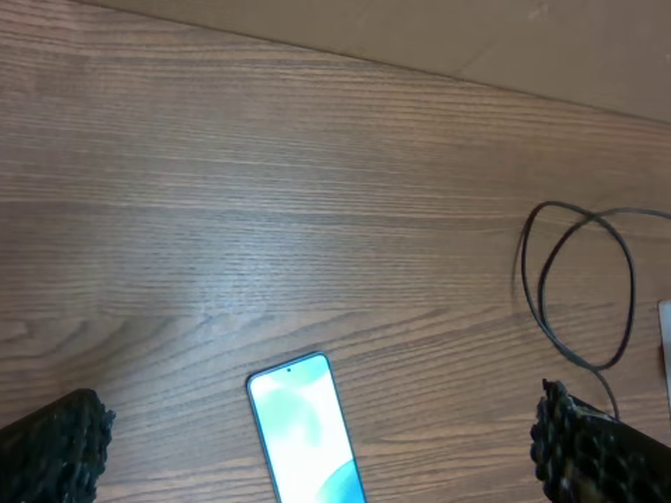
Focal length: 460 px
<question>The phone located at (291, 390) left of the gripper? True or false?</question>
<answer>true</answer>
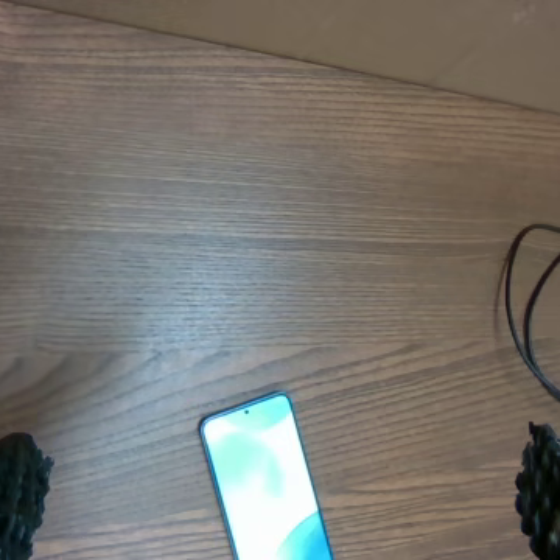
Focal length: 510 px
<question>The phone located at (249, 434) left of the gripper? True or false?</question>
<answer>true</answer>
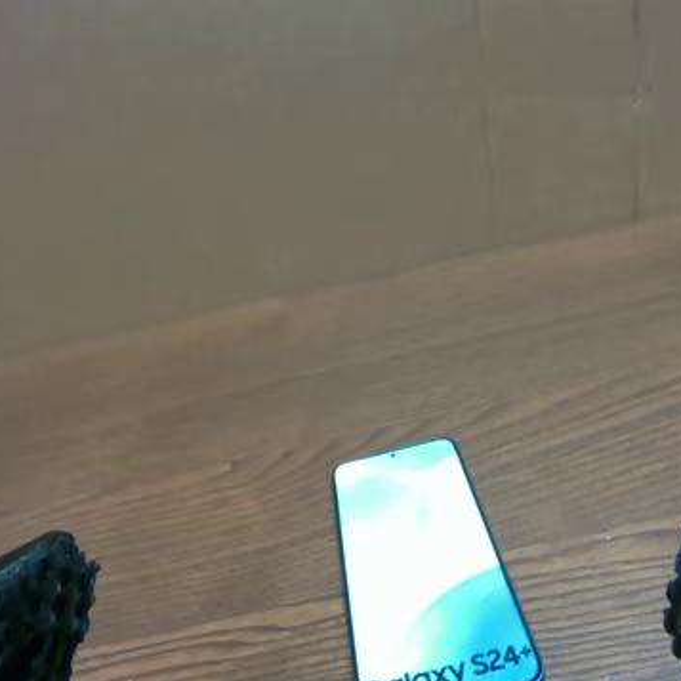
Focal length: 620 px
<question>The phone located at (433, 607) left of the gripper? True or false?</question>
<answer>false</answer>
